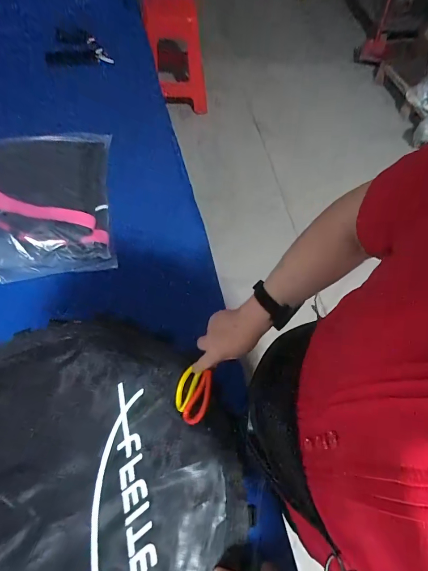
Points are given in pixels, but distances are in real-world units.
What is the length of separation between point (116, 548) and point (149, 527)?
0.202 feet

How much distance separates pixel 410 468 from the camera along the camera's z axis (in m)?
0.177

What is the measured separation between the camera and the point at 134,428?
65.9cm

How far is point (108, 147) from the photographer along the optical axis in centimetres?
109.1

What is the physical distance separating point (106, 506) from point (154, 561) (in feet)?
0.409

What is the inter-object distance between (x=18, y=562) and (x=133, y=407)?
30.6 centimetres

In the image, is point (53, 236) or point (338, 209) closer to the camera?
point (338, 209)

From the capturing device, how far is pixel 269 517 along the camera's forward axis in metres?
0.571

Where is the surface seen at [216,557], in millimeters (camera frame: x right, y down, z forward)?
(6, 480, 556)

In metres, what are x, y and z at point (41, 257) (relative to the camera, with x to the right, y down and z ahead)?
(-0.413, -0.064, 0.826)

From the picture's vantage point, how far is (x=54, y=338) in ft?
2.428

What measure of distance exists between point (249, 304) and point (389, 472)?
38.1cm

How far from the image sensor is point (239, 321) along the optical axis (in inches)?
22.10

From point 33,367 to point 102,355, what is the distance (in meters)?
0.147

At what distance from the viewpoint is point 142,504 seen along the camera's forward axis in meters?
0.587

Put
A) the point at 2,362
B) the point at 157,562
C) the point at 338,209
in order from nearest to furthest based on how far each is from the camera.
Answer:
the point at 338,209 → the point at 157,562 → the point at 2,362

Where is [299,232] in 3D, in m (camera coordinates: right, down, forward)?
(0.638, -0.383, 2.443)

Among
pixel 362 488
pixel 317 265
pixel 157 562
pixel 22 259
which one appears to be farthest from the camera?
pixel 22 259

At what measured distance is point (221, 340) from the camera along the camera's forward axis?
22.59 inches

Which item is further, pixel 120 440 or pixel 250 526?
pixel 120 440

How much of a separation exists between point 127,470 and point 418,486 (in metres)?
0.574

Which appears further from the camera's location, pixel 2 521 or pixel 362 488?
pixel 2 521

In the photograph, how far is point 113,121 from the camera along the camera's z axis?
1058mm
